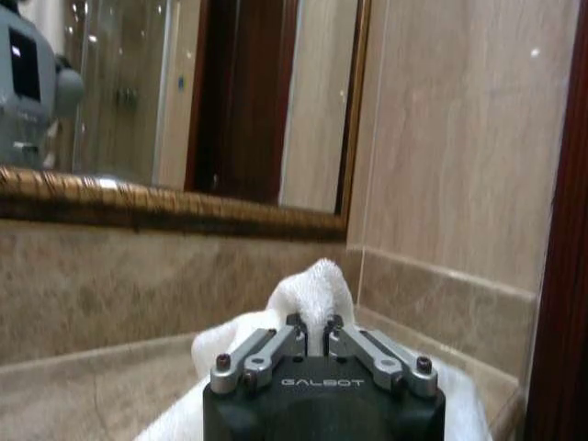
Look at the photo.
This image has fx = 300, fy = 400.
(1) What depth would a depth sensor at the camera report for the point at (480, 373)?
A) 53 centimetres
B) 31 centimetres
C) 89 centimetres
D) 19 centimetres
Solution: A
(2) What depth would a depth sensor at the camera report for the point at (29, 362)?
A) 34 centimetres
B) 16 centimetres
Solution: A
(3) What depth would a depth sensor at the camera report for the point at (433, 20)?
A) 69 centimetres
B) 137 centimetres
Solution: A
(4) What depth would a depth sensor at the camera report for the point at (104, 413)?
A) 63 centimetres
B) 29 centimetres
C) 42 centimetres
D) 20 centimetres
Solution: B
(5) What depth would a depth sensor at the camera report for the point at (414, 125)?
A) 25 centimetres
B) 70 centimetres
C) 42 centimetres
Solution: B
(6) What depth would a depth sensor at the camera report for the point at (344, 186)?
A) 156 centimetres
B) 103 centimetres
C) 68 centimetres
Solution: C
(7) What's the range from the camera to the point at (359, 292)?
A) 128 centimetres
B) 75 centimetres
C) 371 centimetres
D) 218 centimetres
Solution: B
